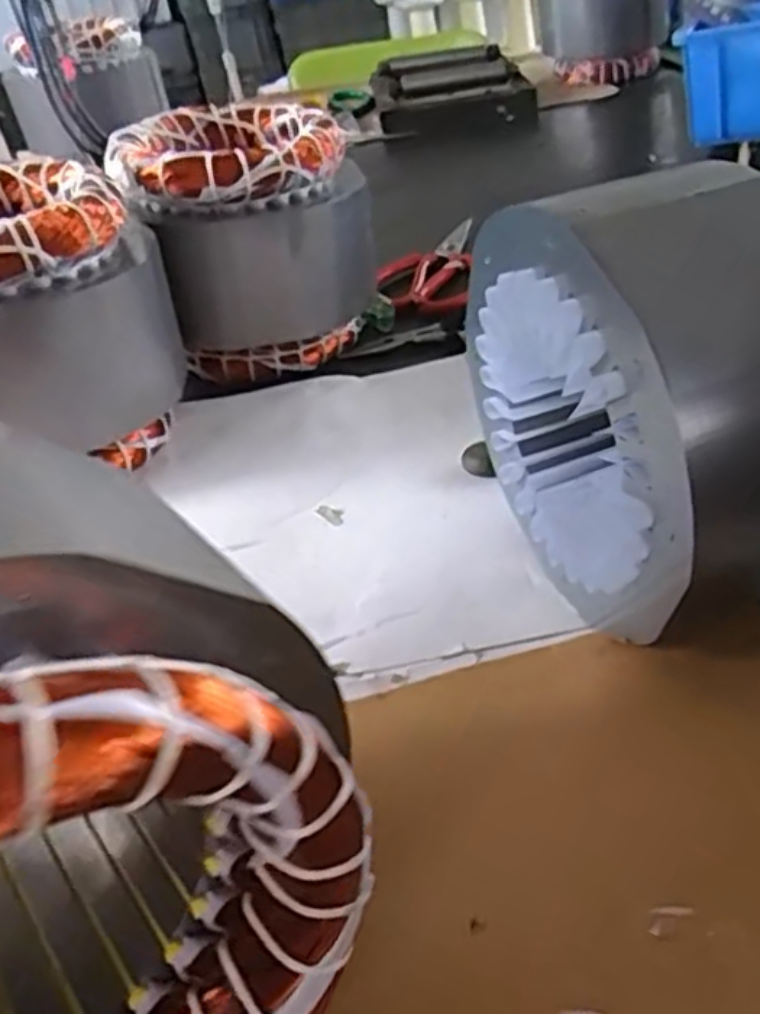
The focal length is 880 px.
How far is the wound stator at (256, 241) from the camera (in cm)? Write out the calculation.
Edges: (200, 106), (313, 369)
Physical size: about 17.7 cm
Apparent size = sqrt((313 - 200)^2 + (369 - 106)^2) = 286 px
Depth = focal length * physical size / apparent size = 880 * 17.7 / 286 = 54.5 cm
